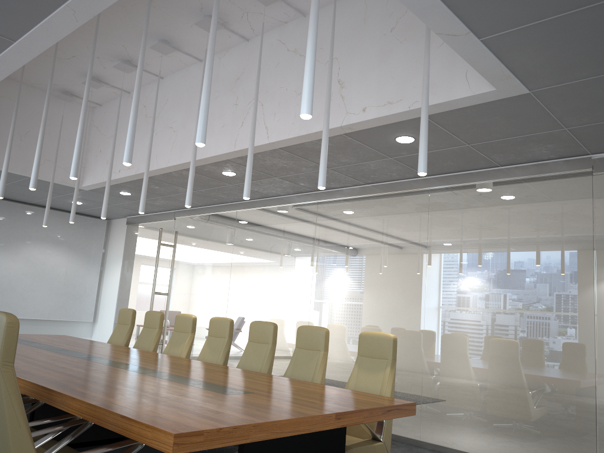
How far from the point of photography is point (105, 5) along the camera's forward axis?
141 inches

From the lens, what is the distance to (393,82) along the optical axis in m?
5.11

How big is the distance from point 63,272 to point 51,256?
47cm

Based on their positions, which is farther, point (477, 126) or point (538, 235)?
point (538, 235)

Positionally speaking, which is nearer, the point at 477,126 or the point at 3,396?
the point at 3,396

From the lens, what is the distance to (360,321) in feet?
24.6

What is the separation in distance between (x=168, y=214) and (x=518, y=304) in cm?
759

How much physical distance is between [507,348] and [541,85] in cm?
315

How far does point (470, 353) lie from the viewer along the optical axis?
634cm

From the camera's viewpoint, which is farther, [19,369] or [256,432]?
[19,369]

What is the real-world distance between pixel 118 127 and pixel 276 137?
401cm

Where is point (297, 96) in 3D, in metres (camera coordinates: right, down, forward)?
(-0.05, -1.49, 6.01)

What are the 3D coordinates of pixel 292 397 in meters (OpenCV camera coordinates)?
(-0.07, 1.29, 3.96)

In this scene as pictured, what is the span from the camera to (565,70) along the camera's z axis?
3992 millimetres

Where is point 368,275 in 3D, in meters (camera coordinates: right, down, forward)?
(0.96, 0.71, 7.54)

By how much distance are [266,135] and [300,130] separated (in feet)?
1.84

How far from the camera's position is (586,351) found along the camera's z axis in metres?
5.51

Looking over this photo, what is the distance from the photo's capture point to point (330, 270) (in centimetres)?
803

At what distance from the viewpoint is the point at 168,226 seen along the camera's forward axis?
11.3 meters

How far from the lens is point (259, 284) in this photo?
356 inches

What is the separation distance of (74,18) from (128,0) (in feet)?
8.75

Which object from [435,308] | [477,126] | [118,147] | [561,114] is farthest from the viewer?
[118,147]

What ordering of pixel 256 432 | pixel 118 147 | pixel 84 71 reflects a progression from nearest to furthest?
pixel 256 432
pixel 84 71
pixel 118 147
